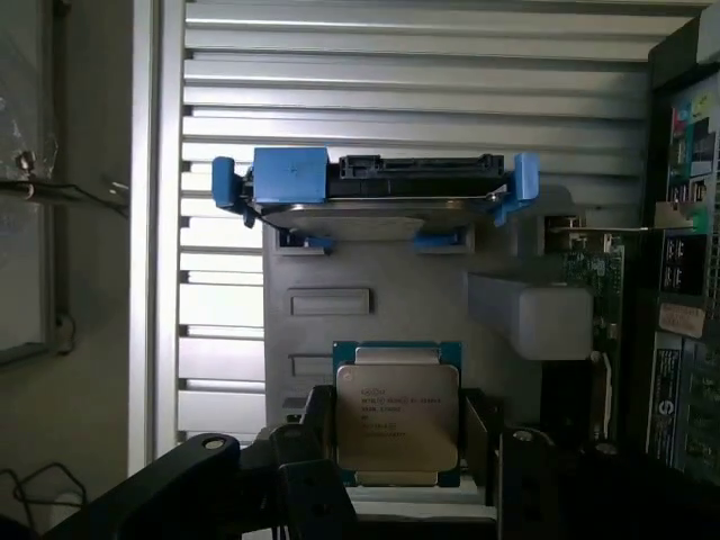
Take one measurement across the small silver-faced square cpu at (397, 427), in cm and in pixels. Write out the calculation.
True size ~ 3.3 cm
Edges: (397, 365), (397, 470)
Size in pixels = 470 - 365 = 105 px
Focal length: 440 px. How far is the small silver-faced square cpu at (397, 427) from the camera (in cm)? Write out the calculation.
Depth = focal length * true size / size in pixels = 440 * 3.3 / 105 = 13.8 cm
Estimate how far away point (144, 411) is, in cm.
32.6
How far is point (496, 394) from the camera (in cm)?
31.3
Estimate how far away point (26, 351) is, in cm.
103.3
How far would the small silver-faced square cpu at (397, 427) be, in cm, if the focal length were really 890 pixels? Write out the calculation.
Depth = focal length * true size / size in pixels = 890 * 3.3 / 105 = 28.0 cm
